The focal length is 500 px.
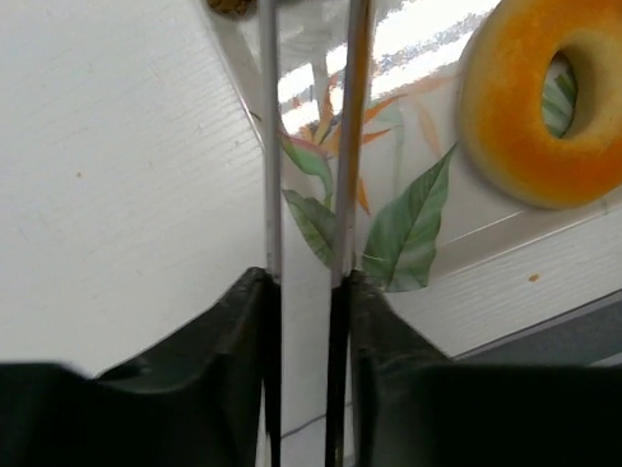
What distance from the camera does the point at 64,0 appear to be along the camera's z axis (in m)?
0.239

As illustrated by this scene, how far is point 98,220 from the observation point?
0.258m

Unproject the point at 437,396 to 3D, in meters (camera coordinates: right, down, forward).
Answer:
(0.010, 0.013, 0.038)

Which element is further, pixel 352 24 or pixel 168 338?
pixel 352 24

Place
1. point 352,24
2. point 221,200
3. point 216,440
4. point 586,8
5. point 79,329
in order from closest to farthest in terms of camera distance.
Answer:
1. point 216,440
2. point 586,8
3. point 352,24
4. point 221,200
5. point 79,329

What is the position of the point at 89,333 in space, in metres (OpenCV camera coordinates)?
(-0.117, 0.053, 0.270)

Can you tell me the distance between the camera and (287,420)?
266 mm

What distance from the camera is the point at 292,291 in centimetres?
25.3

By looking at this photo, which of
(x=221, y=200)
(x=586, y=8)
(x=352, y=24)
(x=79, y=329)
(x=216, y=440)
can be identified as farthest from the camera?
(x=79, y=329)

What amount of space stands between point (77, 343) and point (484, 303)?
21.4cm

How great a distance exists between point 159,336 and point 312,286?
0.283 ft

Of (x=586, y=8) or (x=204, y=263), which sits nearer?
(x=586, y=8)

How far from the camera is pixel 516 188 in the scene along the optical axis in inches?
8.00

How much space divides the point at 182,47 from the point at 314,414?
19.4 centimetres

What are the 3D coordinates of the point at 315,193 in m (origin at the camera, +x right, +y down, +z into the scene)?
(0.002, -0.019, 0.235)

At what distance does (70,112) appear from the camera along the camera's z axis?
0.816 ft

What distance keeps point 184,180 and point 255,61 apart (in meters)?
0.067

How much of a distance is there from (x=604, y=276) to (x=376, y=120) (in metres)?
0.133

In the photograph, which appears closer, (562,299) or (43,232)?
(562,299)

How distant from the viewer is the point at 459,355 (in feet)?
0.814

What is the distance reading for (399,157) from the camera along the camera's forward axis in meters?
0.232

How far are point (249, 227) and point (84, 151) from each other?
91 mm

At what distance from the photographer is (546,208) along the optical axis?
228 millimetres
